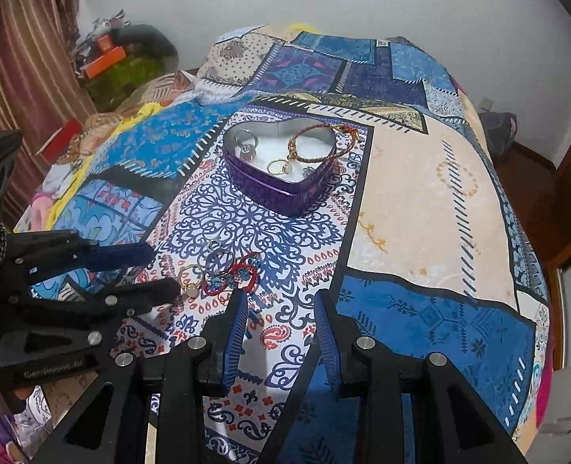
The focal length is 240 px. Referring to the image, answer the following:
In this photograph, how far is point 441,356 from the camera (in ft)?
0.201

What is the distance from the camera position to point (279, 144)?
0.681 ft

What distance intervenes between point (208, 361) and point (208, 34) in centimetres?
177.1

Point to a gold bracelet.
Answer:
[316,143]

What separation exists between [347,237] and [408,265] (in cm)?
5.0

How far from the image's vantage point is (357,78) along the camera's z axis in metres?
0.488

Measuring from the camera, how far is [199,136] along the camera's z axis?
277 mm

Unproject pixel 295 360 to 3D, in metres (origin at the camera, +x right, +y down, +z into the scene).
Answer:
(0.005, 0.067, 0.114)

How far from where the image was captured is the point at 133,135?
0.300m

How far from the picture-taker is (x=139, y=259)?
6.24 inches

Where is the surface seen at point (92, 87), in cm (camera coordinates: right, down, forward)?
(-132.7, -102.3, 106.3)

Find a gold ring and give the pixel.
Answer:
(190, 277)

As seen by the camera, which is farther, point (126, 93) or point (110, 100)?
point (110, 100)

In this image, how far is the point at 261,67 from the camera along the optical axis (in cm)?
51.2

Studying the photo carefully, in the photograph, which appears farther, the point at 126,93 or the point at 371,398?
the point at 126,93

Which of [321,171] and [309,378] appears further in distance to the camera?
[321,171]

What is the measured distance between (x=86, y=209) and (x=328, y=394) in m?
0.286

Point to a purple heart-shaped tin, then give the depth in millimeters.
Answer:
[282,188], 171 millimeters

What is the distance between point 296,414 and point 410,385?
5.8 centimetres

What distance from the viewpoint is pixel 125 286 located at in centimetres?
11.3

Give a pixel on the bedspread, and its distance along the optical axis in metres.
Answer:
(423, 197), 0.198 metres
